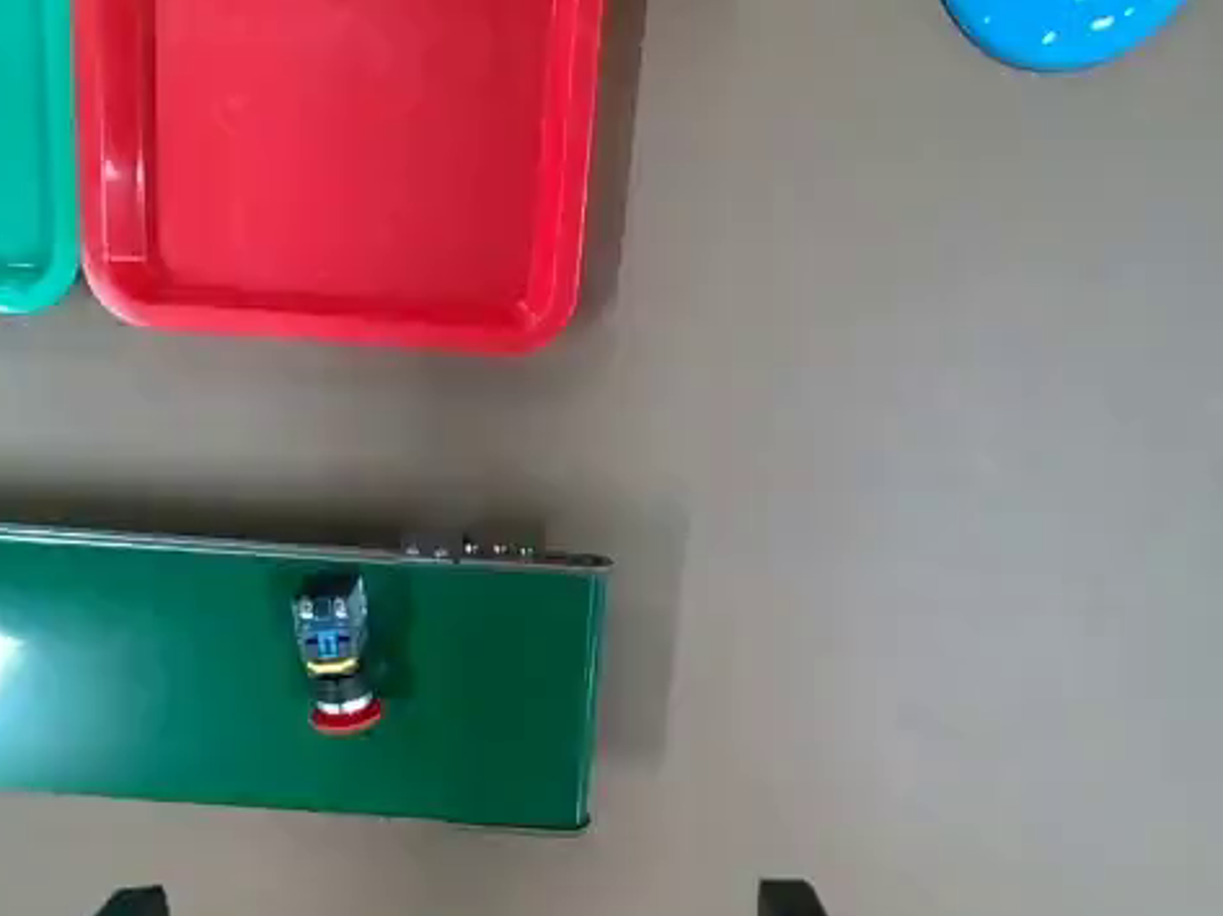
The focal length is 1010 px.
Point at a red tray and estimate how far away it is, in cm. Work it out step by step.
Pixel: (337, 104)
Endpoints: (81, 131), (590, 131)
Size in the image = 590 − 81 = 509 px
True size ≈ 26.1 cm
Depth = focal length × true size / size in the image = 1010 × 26.1 / 509 = 51.8 cm
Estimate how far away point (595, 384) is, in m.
0.570
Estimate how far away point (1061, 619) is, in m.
0.603
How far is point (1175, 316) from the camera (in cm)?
55.6
